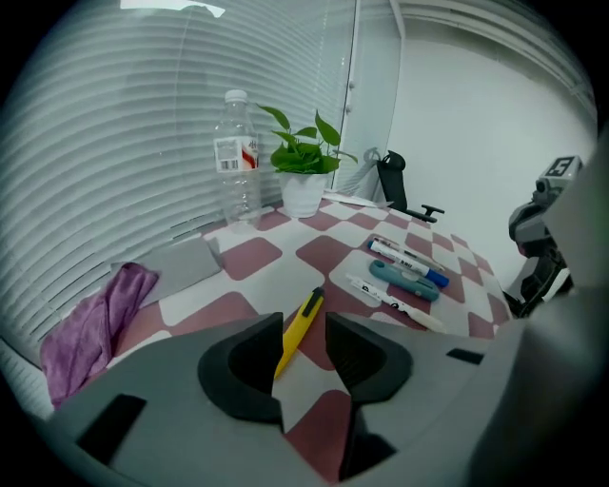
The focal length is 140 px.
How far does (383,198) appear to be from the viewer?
1602 millimetres

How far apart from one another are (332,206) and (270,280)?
289 millimetres

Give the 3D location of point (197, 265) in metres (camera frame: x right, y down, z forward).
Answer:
(-0.146, 0.031, 0.166)

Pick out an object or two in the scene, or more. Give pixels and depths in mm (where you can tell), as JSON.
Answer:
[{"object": "clear plastic bottle", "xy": [236, 157]}, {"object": "white pot", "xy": [303, 172], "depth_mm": 234}, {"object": "red-and-white checked worktop", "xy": [249, 260], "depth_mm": 196}, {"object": "white pen", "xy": [392, 300], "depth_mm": 145}, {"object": "blue cap", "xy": [435, 277], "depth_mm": 177}, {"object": "purple cloth", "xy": [90, 328]}]

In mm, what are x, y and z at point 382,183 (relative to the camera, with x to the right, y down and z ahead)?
(665, -523, 1115)

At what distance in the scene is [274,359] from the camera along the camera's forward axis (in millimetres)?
86

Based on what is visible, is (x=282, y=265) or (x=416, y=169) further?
(x=416, y=169)

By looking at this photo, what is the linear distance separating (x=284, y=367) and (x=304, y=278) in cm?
10.2

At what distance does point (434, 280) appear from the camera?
0.580 feet

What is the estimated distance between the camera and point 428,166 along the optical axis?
1.11m

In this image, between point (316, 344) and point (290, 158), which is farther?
point (290, 158)

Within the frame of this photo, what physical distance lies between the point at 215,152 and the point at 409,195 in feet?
5.87

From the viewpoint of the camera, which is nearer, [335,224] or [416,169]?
[335,224]

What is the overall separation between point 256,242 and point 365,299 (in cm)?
18.3

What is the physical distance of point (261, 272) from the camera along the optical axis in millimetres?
179

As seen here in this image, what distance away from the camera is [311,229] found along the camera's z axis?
27.8 centimetres

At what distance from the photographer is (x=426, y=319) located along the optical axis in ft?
0.40

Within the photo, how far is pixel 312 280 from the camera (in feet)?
0.58
